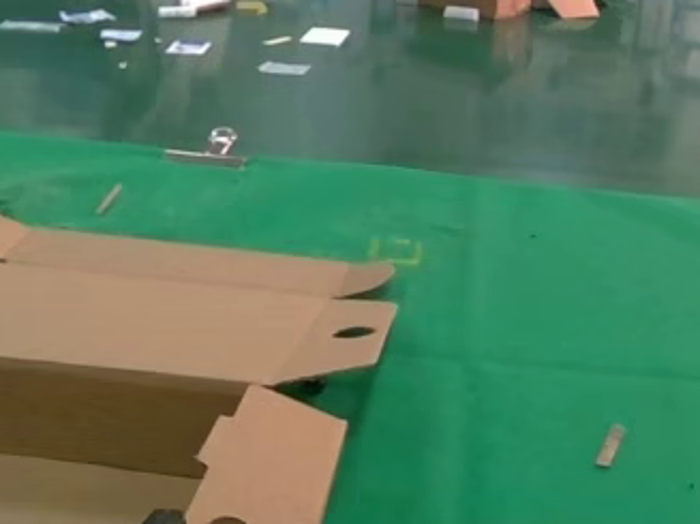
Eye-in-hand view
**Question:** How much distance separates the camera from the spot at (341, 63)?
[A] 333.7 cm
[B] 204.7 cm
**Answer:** [A]

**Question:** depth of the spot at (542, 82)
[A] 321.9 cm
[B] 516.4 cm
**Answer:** [A]

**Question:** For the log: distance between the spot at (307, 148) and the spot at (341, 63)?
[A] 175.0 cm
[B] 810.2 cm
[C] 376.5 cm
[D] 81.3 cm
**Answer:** [D]

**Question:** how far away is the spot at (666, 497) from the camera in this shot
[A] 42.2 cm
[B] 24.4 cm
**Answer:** [A]

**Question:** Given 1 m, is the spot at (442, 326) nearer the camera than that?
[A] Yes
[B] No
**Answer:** [A]

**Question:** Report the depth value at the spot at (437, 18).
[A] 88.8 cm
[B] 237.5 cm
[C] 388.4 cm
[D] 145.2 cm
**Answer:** [C]

